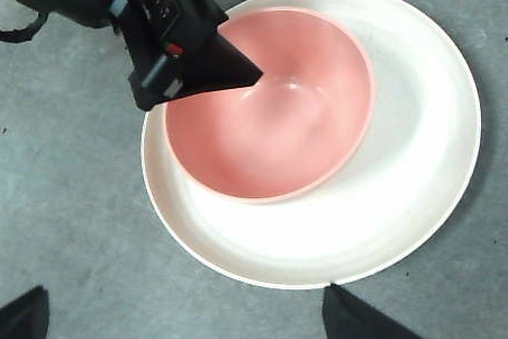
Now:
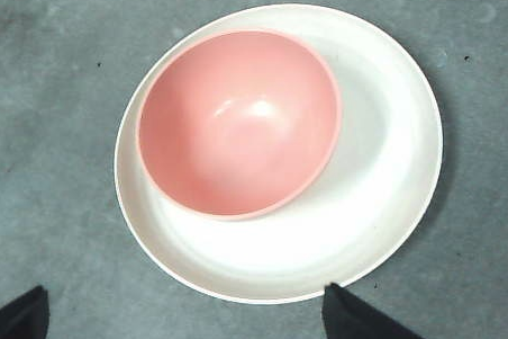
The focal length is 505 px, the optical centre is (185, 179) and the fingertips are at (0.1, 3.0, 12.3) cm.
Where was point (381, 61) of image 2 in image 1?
[418, 42]
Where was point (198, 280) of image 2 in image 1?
[225, 265]
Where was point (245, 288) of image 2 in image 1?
[272, 273]
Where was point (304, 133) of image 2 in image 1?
[335, 116]
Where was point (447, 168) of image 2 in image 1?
[485, 151]
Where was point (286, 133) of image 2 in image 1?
[317, 116]
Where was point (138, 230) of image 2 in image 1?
[165, 213]
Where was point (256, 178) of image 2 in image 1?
[284, 161]
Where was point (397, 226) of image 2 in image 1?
[431, 213]
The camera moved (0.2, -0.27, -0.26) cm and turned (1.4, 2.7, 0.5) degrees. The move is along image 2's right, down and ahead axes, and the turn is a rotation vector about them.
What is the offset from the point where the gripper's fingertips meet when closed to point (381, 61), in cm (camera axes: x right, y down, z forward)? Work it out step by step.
Same point in image 1: (418, 42)
Lens distortion: small
With the camera's turn undone = (418, 42) rotated by (-1.4, -2.7, -0.5) degrees = (387, 56)
Disparity in x = 387 - 381 = 6 px, too small to triangulate
Estimated depth ≈ 32.2 cm
Right of the camera = (x - centre x) · depth / focal length = (381 - 185) · 32.2 / 505 = 12.5 cm
Down from the camera = (y - centre y) · depth / focal length = (61 - 179) · 32.2 / 505 = -7.5 cm
Offset = (right, down, depth) - fingertips = (12.5, -7.5, 32.2) - (0.1, 3.0, 12.3) = (12.4, -10.5, 19.9) cm
Between the fingers? no
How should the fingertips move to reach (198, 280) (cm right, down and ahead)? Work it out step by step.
Same point in image 1: (225, 265)
Lens distortion: small
With the camera's turn undone = (225, 265) rotated by (-1.4, -2.7, -0.5) degrees = (202, 277)
Disparity in x = 202 - 198 = 4 px, too small to triangulate
Estimated depth ≈ 30.6 cm
Right of the camera = (x - centre x) · depth / focal length = (198 - 185) · 30.6 / 505 = 0.8 cm
Down from the camera = (y - centre y) · depth / focal length = (280 - 179) · 30.6 / 505 = 6.1 cm
Offset = (right, down, depth) - fingertips = (0.8, 6.1, 30.6) - (0.1, 3.0, 12.3) = (0.7, 3.1, 18.3) cm
Between the fingers? no
